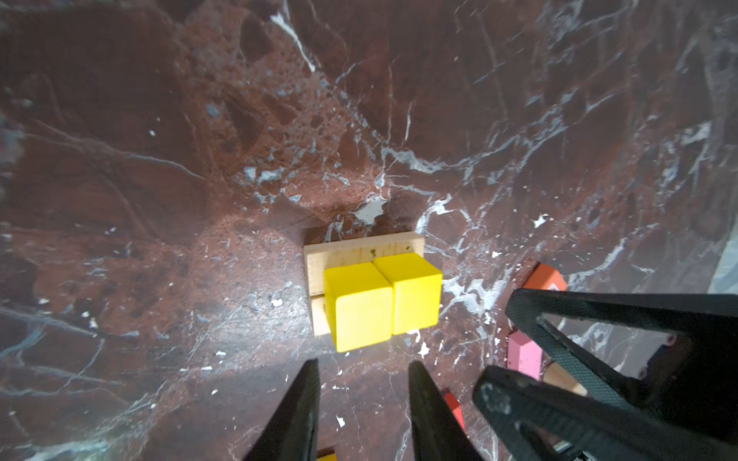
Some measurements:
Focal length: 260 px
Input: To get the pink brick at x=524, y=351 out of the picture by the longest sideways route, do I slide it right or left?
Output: left
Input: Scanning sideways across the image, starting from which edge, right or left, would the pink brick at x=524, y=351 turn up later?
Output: left
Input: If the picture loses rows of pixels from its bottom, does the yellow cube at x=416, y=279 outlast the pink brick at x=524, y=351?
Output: yes
